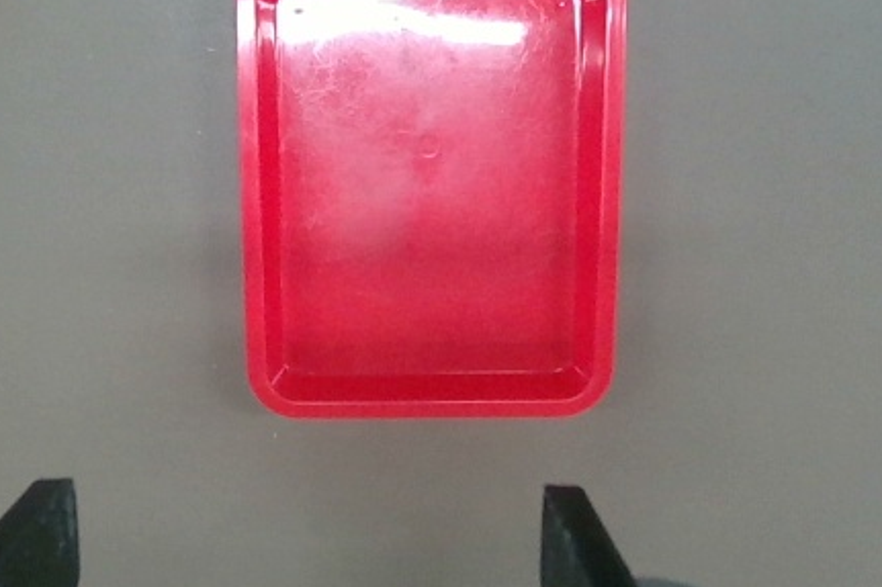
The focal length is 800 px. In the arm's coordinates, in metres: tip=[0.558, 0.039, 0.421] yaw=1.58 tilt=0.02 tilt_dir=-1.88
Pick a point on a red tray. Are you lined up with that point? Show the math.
Red tray: at (430, 99)
Going straight down, the gripper lands at: (360, 232)
Offset right in the picture ≈ 0.052 m
Offset up in the picture ≈ 0.096 m
Picture right, in the arm's axes = (cos(yaw), sin(yaw)) = (cos(1.58), sin(1.58)) = (-0.009, 1.000)
Picture up, in the arm's axes = (-sin(yaw), cos(yaw)) = (-1.000, -0.009)
Move = offset right * picture right + offset up * picture up = 0.052 * (-0.009, 1.000) + 0.096 * (-1.000, -0.009) = (-0.096, 0.051) m
Goal = tip + move = (0.558, 0.039) + (-0.096, 0.051) = (0.462, 0.090) m
Length of the move = sqrt((-0.096)^2 + 0.051^2) = 0.109 m
Lined up (within 0.02 m)? 0.109 >= 0.02, so no
